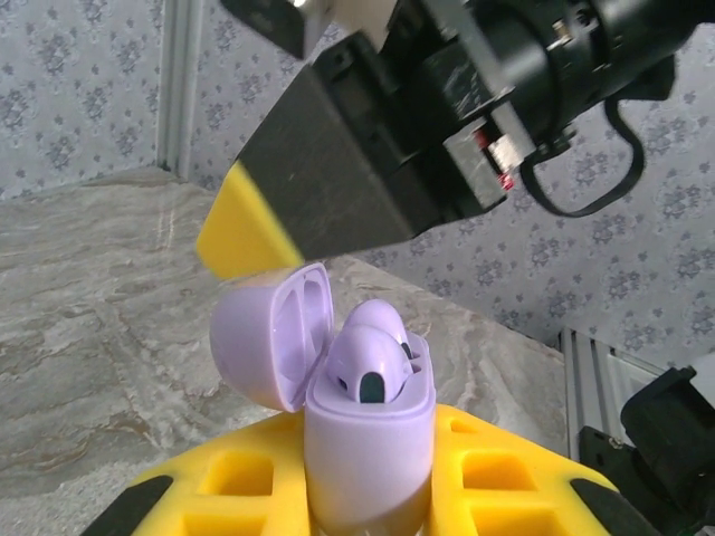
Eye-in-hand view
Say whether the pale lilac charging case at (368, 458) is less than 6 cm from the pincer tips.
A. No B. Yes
B.
